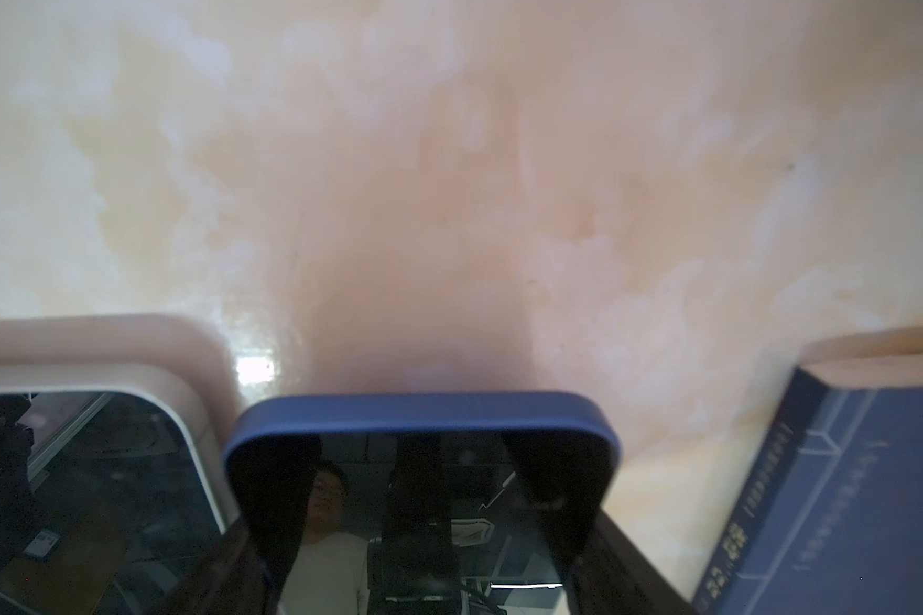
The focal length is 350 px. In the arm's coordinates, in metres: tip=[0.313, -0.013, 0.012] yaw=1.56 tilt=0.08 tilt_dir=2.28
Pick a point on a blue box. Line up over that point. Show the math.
Blue box: pixel (809, 504)
Where the gripper would land: (411, 487)
Gap right in the picture ≈ 0.111 m
Gap up in the picture ≈ -0.004 m
Picture right, in the arm's axes = (cos(yaw), sin(yaw)) = (cos(1.56), sin(1.56)) = (0.011, 1.000)
Picture up, in the arm's axes = (-sin(yaw), cos(yaw)) = (-1.000, 0.011)
Move = gap right · picture right + gap up · picture up = 0.111 · (0.011, 1.000) + (-0.004) · (-1.000, 0.011) = (0.005, 0.111) m
Goal = tip + move = (0.313, -0.013) + (0.005, 0.111) = (0.318, 0.098) m
Distance to move = √(0.005² + 0.111²) = 0.111 m
Lined up already (within 0.02 m)? 0.111 ≥ 0.02, so no
